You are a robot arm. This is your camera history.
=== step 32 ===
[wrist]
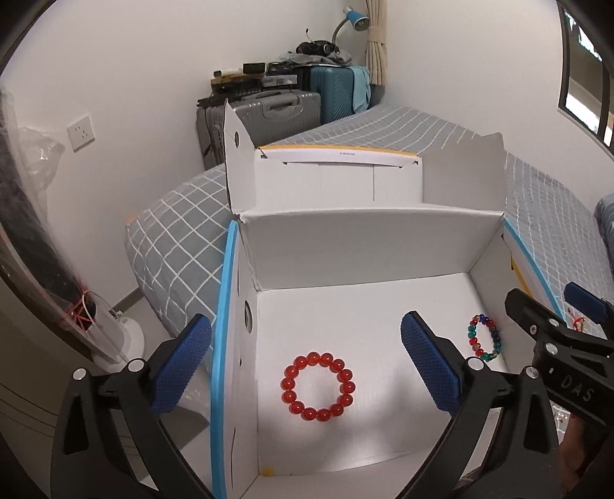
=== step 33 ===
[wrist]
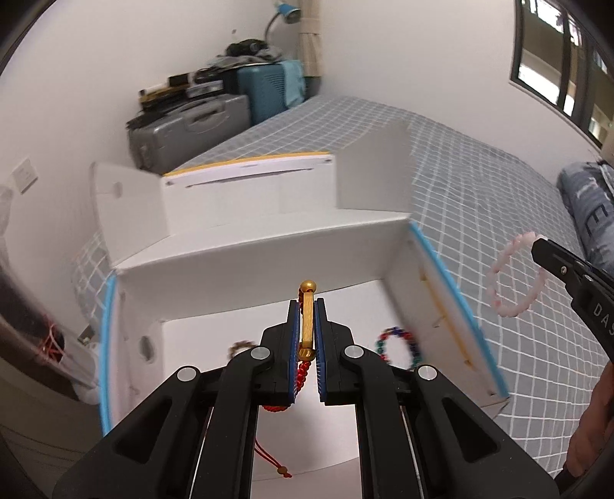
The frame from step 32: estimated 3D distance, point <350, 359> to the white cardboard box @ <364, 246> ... 12.4 cm.
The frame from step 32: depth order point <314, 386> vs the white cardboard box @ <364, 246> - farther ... The white cardboard box @ <364, 246>.
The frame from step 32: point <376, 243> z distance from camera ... 24.9 cm.
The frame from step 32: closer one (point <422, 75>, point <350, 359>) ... Point <350, 359>.
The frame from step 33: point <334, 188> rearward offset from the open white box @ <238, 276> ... 21.2 cm.
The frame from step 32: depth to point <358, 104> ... 98.9 cm.
